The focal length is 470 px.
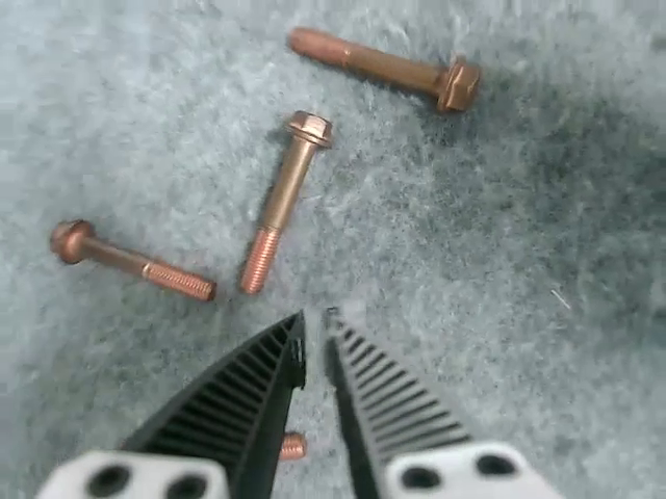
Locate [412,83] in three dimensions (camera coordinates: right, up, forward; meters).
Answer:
(0.029, 0.060, 0.174)

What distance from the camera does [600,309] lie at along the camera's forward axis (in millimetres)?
163

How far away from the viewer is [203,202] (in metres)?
0.20

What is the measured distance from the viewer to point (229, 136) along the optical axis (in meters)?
0.20

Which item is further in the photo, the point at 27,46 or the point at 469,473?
the point at 27,46

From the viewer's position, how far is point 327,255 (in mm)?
187

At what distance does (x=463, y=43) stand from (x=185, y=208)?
0.13 meters

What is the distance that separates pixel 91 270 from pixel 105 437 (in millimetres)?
77

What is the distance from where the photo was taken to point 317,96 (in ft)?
0.61

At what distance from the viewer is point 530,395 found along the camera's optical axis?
17.1 cm

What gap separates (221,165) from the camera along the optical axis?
198 millimetres

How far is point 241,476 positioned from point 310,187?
0.13 meters

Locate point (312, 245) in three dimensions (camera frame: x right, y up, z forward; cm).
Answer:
(-0.9, 0.1, 18.9)

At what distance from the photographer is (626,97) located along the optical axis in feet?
0.52

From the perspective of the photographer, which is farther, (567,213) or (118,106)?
(118,106)

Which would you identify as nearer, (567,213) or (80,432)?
(567,213)

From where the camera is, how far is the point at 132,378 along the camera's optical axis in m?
0.21

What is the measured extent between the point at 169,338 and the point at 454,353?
0.12 meters

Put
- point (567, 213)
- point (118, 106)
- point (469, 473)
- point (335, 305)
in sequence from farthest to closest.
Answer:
point (118, 106)
point (335, 305)
point (567, 213)
point (469, 473)

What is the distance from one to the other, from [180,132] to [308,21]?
7.0cm

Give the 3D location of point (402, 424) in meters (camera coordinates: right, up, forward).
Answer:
(0.012, -0.031, 0.082)

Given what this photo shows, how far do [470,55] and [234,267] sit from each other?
123mm

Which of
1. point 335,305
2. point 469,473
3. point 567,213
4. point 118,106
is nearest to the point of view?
point 469,473
